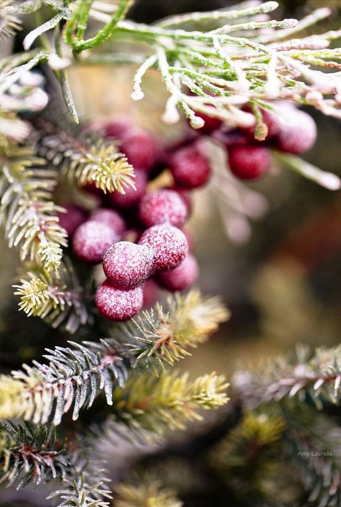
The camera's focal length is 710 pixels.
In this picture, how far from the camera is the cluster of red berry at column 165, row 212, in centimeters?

14.4

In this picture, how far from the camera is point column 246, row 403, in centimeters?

16.4

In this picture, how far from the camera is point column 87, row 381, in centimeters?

13.2

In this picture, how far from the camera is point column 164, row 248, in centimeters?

13.6

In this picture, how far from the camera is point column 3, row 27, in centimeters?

14.3

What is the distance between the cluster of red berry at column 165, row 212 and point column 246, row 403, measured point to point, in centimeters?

5.1

